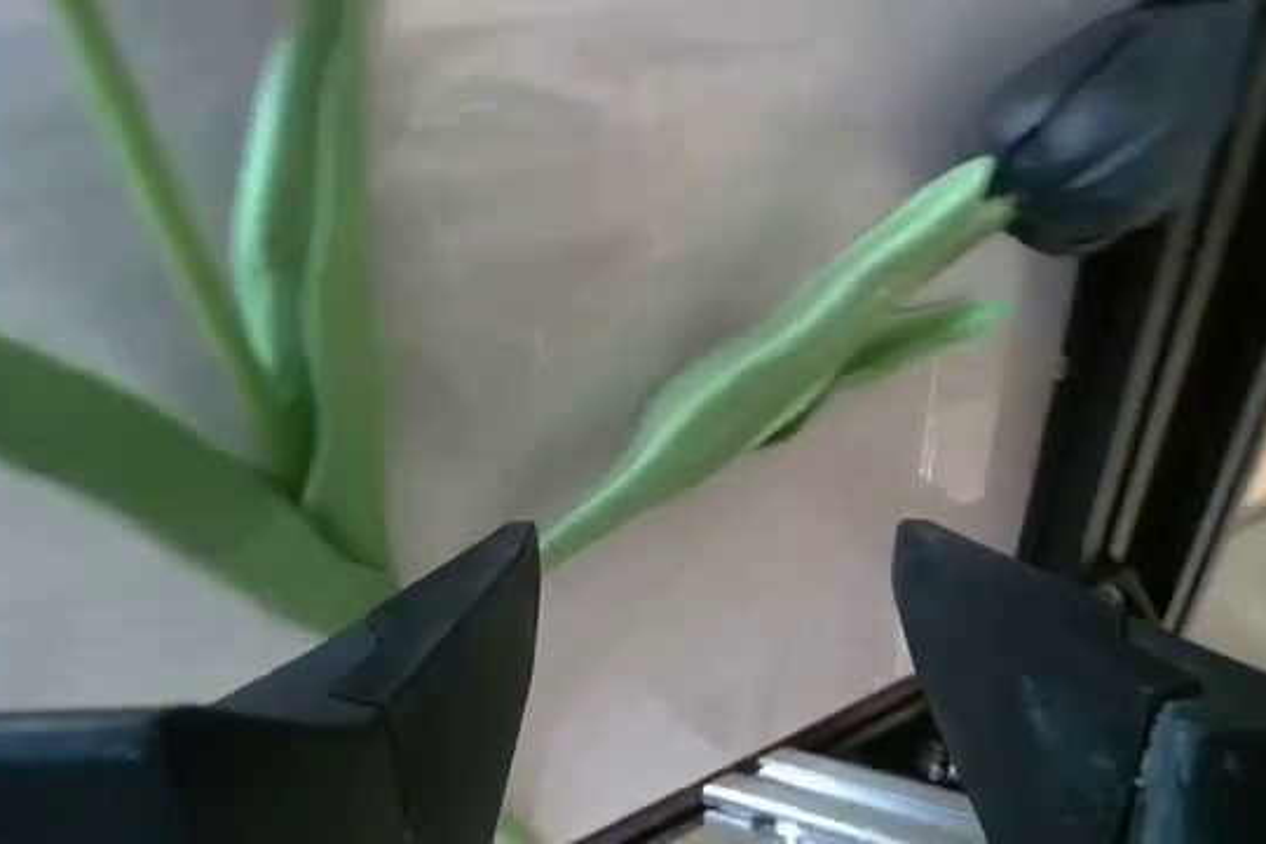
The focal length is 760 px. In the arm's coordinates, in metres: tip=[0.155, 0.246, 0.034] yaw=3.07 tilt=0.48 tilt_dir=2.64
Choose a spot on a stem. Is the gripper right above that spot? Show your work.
Stem: at (101, 69)
Where the gripper would land: (675, 476)
Gap right in the picture ~ -0.062 m
Gap up in the picture ~ 0.062 m
Picture right, in the arm's axes = (cos(yaw), sin(yaw)) = (cos(3.07), sin(3.07)) = (-0.997, 0.072)
Picture up, in the arm's axes = (-sin(yaw), cos(yaw)) = (-0.072, -0.997)
Move = gap right * picture right + gap up * picture up = -0.062 * (-0.997, 0.072) + 0.062 * (-0.072, -0.997) = (0.057, -0.066) m
Target = tip + move = (0.155, 0.246) + (0.057, -0.066) = (0.212, 0.180) m
Distance to move = sqrt(0.057**2 + (-0.066)**2) = 0.087 m
Lined up (within 0.02 m)? 0.087 >= 0.02, so no
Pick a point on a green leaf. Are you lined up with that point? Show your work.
Green leaf: at (33, 411)
Where the gripper would land: (675, 476)
Gap right in the picture ~ -0.079 m
Gap up in the picture ~ 0.026 m
Picture right, in the arm's axes = (cos(yaw), sin(yaw)) = (cos(3.07), sin(3.07)) = (-0.997, 0.072)
Picture up, in the arm's axes = (-sin(yaw), cos(yaw)) = (-0.072, -0.997)
Move = gap right * picture right + gap up * picture up = -0.079 * (-0.997, 0.072) + 0.026 * (-0.072, -0.997) = (0.077, -0.032) m
Target = tip + move = (0.155, 0.246) + (0.077, -0.032) = (0.232, 0.214) m
Distance to move = sqrt(0.077**2 + (-0.032)**2) = 0.083 m
Lined up (within 0.02 m)? 0.083 >= 0.02, so no
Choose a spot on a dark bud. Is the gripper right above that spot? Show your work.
Dark bud: at (1112, 113)
Where the gripper would land: (675, 476)
Gap right in the picture ~ 0.071 m
Gap up in the picture ~ 0.052 m
Picture right, in the arm's axes = (cos(yaw), sin(yaw)) = (cos(3.07), sin(3.07)) = (-0.997, 0.072)
Picture up, in the arm's axes = (-sin(yaw), cos(yaw)) = (-0.072, -0.997)
Move = gap right * picture right + gap up * picture up = 0.071 * (-0.997, 0.072) + 0.052 * (-0.072, -0.997) = (-0.075, -0.047) m
Target = tip + move = (0.155, 0.246) + (-0.075, -0.047) = (0.080, 0.199) m
Distance to move = sqrt((-0.075)**2 + (-0.047)**2) = 0.089 m
Lined up (within 0.02 m)? 0.089 >= 0.02, so no
